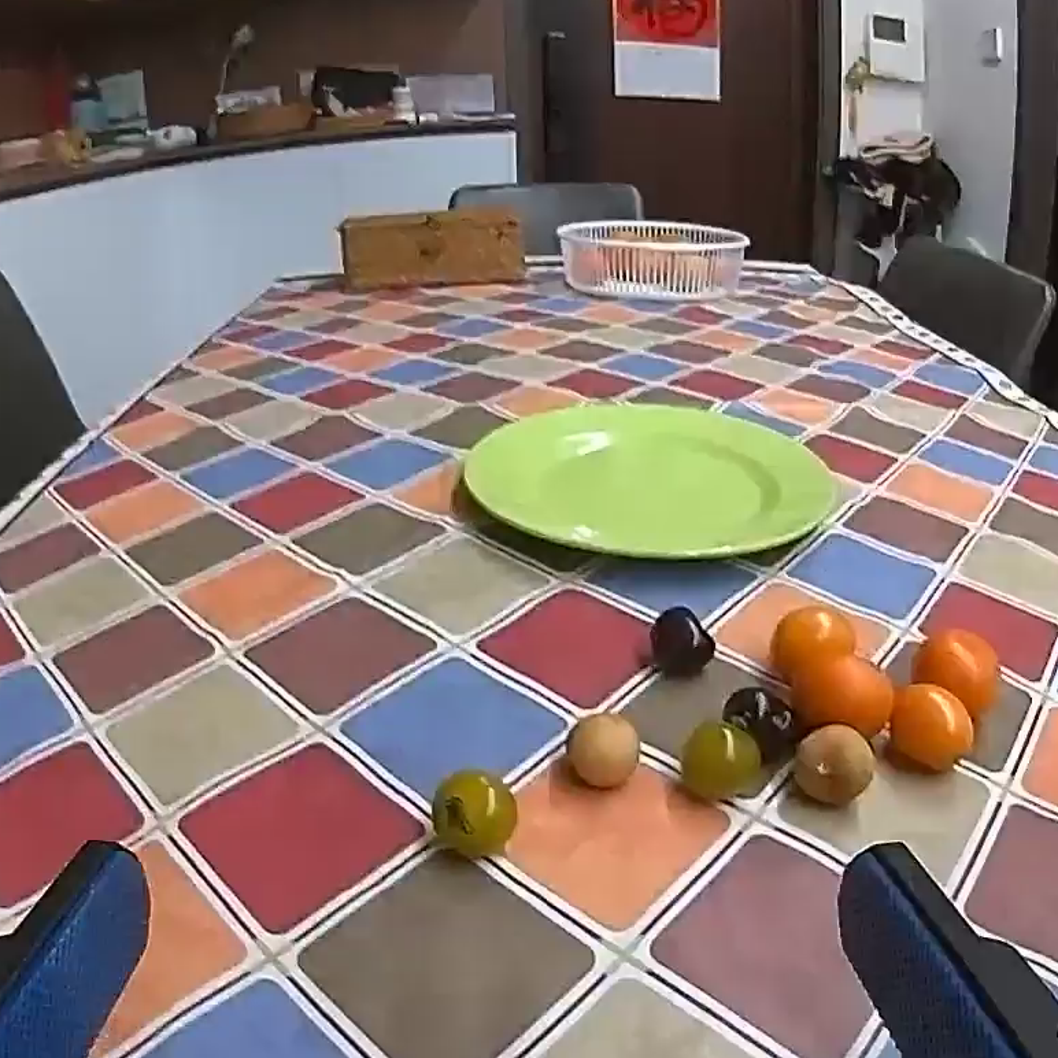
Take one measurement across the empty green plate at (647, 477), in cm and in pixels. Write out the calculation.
Real span ~ 22.5 cm
Edges: (460, 466), (843, 498)
Span in the image = sqrt((843 - 460)**2 + (498 - 466)**2) = 384 px
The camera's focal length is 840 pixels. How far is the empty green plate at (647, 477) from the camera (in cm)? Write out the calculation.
Distance from the camera = focal length * real span / span in the image = 840 * 22.5 / 384 = 49.2 cm
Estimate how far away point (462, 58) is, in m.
2.002
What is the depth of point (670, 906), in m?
0.251
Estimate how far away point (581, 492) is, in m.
0.499
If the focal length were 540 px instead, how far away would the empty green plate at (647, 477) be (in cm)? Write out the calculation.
Distance from the camera = focal length * real span / span in the image = 540 * 22.5 / 384 = 31.6 cm
